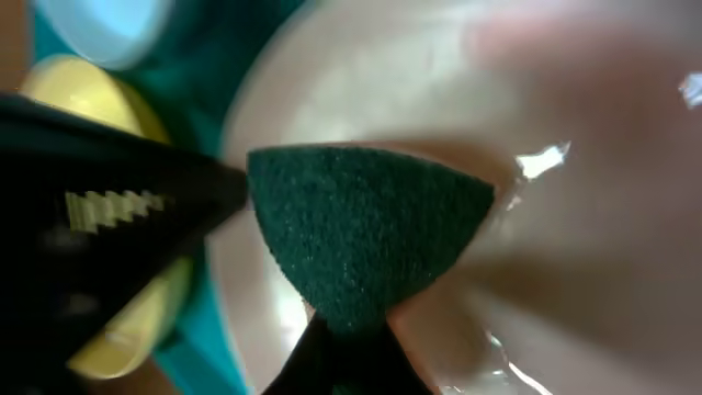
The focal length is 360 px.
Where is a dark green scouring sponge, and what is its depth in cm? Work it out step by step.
Pixel: (371, 214)
Edge pixels: (370, 149), (370, 331)
Span in the image = 331 − 149 = 182 px
Real span ≈ 3.8 cm
Depth = focal length × real span ÷ span in the image = 360 × 3.8 ÷ 182 = 7.5 cm
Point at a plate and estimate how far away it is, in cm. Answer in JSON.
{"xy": [559, 314], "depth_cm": 9.6}
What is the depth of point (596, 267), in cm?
9.0
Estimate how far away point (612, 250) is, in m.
0.087
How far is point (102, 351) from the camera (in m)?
0.220
